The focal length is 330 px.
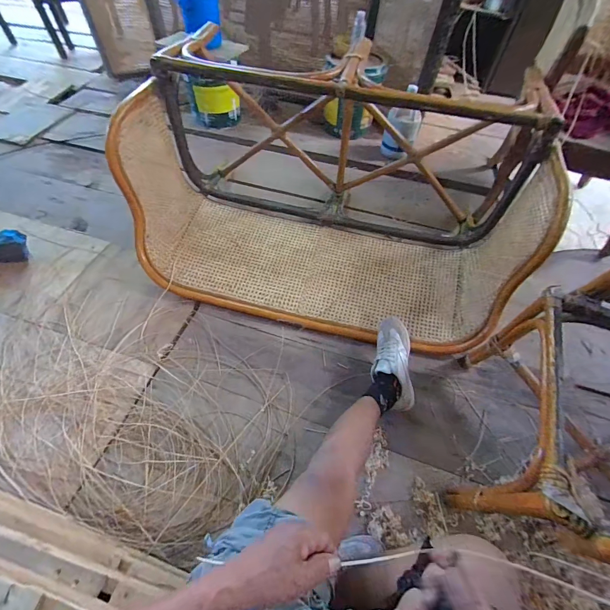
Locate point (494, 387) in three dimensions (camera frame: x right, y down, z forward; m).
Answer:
(0.566, 0.247, 0.986)

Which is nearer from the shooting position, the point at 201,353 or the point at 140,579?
the point at 140,579

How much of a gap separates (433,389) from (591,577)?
1.627 feet

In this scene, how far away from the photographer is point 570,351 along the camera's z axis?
1.193m

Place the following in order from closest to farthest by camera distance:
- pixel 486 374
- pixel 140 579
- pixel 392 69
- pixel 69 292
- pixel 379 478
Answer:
1. pixel 140 579
2. pixel 379 478
3. pixel 486 374
4. pixel 69 292
5. pixel 392 69

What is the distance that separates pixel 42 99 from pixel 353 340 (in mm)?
2308

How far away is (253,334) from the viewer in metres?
1.077

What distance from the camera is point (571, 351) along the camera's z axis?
118.8 cm

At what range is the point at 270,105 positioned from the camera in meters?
1.827

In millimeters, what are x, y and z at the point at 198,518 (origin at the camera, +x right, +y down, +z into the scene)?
(-247, 492, 763)

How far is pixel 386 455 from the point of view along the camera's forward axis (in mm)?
874

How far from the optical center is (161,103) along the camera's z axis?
40.52 inches

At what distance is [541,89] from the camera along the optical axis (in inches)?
36.91

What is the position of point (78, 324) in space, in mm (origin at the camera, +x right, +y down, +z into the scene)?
(-723, 63, 1057)

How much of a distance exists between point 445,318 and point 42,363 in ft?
4.038

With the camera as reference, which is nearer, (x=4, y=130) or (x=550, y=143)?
(x=550, y=143)

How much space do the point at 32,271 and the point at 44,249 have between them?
0.320ft

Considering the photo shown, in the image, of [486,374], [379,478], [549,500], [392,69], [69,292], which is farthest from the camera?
[392,69]

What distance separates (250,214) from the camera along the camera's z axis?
4.143 feet

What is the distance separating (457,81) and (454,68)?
0.090 m

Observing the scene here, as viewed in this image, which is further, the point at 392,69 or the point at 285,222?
the point at 392,69

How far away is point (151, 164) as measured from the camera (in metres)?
1.107

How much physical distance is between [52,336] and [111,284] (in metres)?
0.237
